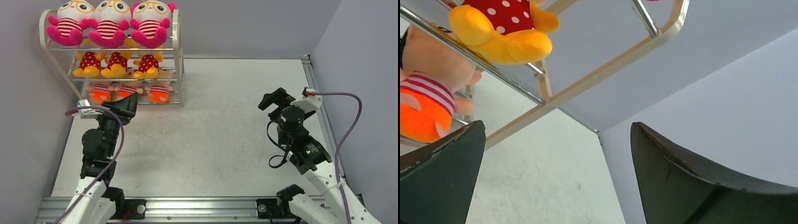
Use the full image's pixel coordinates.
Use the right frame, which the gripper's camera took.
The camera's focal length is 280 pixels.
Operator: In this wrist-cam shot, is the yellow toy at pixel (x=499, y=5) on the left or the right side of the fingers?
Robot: left
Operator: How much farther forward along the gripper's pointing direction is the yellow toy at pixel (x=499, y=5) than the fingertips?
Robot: approx. 159 mm
